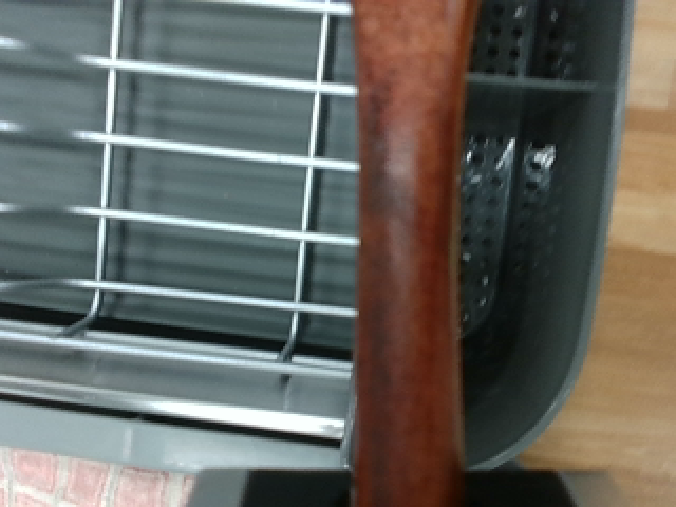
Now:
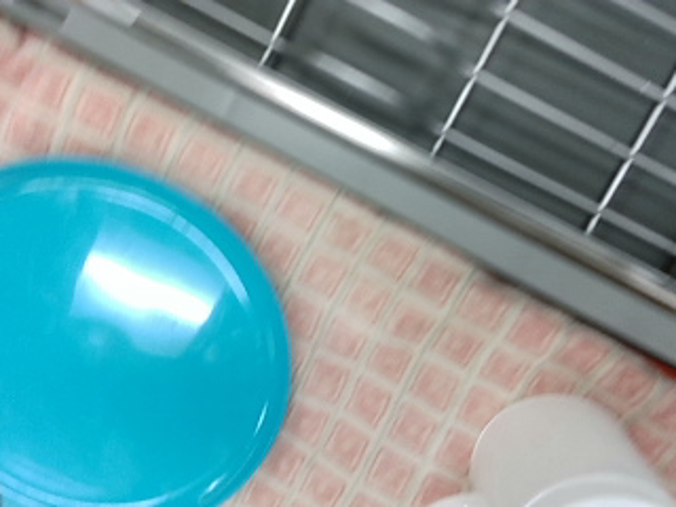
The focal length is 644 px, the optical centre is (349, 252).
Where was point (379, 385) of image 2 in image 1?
out of view
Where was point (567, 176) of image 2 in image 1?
[260, 273]
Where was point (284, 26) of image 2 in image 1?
out of view
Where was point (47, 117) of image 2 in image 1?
out of view
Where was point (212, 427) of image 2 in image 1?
out of view
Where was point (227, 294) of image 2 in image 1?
out of view
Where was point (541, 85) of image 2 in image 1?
[194, 191]
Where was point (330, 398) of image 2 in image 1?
out of view
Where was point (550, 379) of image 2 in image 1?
out of view
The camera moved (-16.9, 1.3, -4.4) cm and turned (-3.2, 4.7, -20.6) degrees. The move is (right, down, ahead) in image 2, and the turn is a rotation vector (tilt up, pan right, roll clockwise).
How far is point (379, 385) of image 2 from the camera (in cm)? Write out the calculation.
In image 1: out of view, so can't triangulate
Estimated depth ≈ 28.6 cm
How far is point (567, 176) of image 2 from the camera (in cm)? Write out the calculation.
In image 1: (260, 273)
Lens distortion: small
Corrected for the turn = (260, 273) rotated by (3.2, -4.7, 20.6) degrees = (211, 195)
Disparity in x = 211 − 567 = -356 px
Pixels from centre = 211 − 349 = -138 px
Depth = (focal length × move right − pixels from centre × move ahead) ÷ disparity = (644 × (-16.9) − (-138) × (-4.4)) ÷ (-356) = (-10883.6 − 607.2) ÷ (-356) = -11490.8 ÷ (-356) = 32.3 cm
